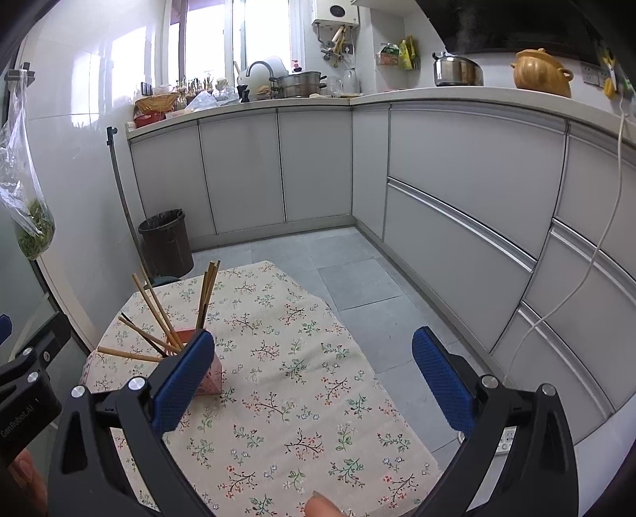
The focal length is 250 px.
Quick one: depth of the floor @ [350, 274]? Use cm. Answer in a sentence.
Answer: It's roughly 110.5 cm from the lens.
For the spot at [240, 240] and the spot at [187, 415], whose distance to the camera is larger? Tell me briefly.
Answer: The spot at [240, 240], by depth.
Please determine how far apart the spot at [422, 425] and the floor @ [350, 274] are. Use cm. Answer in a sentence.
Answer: I get 72.8 cm.
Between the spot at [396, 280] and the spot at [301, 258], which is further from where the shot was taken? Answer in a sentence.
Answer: That's the spot at [301, 258].
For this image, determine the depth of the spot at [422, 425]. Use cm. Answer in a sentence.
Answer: It's about 49.7 cm away.
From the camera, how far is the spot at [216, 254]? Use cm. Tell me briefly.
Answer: Maybe 130.3 cm.
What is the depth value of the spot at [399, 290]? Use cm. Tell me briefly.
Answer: 98.4 cm from the camera.
